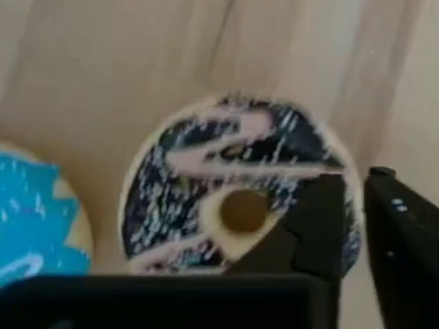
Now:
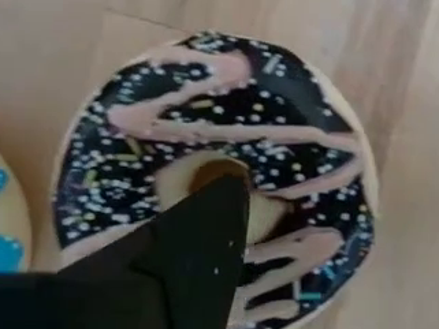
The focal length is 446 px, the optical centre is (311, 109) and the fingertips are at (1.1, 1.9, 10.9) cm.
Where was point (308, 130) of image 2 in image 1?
[312, 169]
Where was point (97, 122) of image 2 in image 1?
[157, 165]
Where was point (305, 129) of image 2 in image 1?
[310, 168]
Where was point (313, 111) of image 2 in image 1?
[316, 155]
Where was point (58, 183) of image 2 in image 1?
[124, 209]
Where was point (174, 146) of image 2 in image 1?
[214, 182]
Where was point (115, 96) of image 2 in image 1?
[170, 145]
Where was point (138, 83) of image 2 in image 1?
[188, 136]
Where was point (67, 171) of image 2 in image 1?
[134, 201]
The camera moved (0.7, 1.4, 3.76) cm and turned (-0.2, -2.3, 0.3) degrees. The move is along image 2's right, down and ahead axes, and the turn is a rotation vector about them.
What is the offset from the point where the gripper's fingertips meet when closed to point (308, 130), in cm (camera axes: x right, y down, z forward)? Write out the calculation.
Same point in image 1: (312, 169)
Lens distortion: small
Corrected for the turn = (312, 169) rotated by (0.2, 2.3, -0.3) degrees = (330, 167)
Parallax in y = 167 − 130 = 37 px
Pixels from centre = 167 − 109 = 58 px
Depth = (focal length × move down − pixels from centre × move ahead) / parallax = (446 × 1.4 − 58 × 3.76) / 37 = (624.4 − 218.08) / 37 = 406.32 / 37 = 11.0 cm
Right of the camera = (x − centre x) × depth / focal length = (308 − 311) × 11.0 / 446 = -0.1 cm
Down from the camera = (y − centre y) × depth / focal length = (130 − 109) × 11.0 / 446 = 0.5 cm
Offset = (right, down, depth) − fingertips = (-0.1, 0.5, 11.0) − (1.1, 1.9, 10.9) = (-1.2, -1.4, 0.1) cm
Between the fingers? maybe
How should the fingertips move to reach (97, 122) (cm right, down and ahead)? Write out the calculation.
Same point in image 1: (157, 165)
Lens distortion: small
Corrected for the turn = (157, 165) rotated by (0.2, 2.3, -0.3) degrees = (177, 163)
Parallax in x = 177 − 97 = 80 px
Pixels from centre = 177 − 311 = -134 px
Depth = (focal length × move right − pixels from centre × move ahead) / parallax = (446 × 0.7 − (-134) × 3.76) / 80 = (312.2 − (-503.84)) / 80 = 816.04 / 80 = 10.2 cm
Right of the camera = (x − centre x) × depth / focal length = (97 − 311) × 10.2 / 446 = -4.9 cm
Down from the camera = (y − centre y) × depth / focal length = (122 − 109) × 10.2 / 446 = 0.3 cm
Offset = (right, down, depth) − fingertips = (-4.9, 0.3, 10.2) − (1.1, 1.9, 10.9) = (-6.0, -1.6, -0.7) cm
Between the fingers? no
